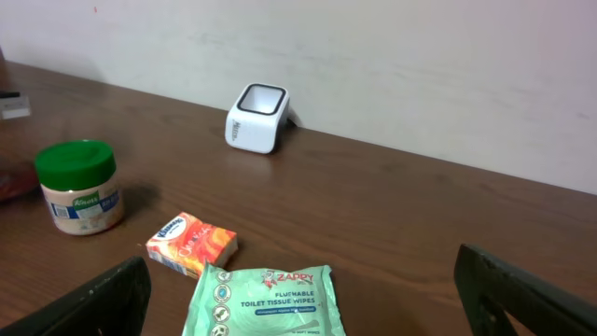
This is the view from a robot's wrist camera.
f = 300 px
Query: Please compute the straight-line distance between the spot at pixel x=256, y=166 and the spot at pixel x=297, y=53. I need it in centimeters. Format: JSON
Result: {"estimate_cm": 24.2}
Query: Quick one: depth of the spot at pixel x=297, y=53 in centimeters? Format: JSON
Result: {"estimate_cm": 57.4}
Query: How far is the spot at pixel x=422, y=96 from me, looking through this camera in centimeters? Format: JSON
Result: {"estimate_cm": 53.9}
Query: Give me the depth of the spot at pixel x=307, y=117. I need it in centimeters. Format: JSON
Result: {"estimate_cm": 62.5}
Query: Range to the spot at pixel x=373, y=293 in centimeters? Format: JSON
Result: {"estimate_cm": 29.6}
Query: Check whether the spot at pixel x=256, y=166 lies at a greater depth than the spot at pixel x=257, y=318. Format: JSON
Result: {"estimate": true}
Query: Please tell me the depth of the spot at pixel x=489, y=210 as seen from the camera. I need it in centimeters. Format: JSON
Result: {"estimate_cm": 44.6}
